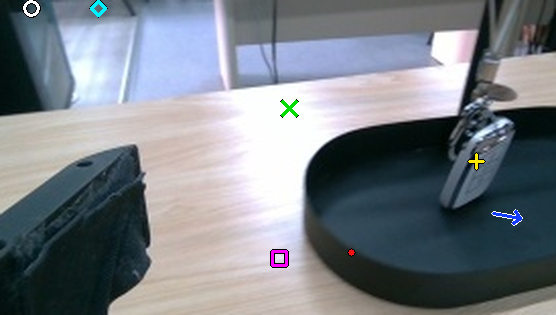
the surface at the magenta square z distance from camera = 0.275 metres
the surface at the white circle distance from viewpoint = 1.405 metres
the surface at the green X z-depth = 0.444 metres
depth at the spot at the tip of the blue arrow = 0.292 metres
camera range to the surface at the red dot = 0.240 metres
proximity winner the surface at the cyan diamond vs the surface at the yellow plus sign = the surface at the yellow plus sign
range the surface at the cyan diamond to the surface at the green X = 3.104 metres
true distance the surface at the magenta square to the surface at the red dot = 0.054 metres
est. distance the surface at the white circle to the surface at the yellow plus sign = 1.499 metres
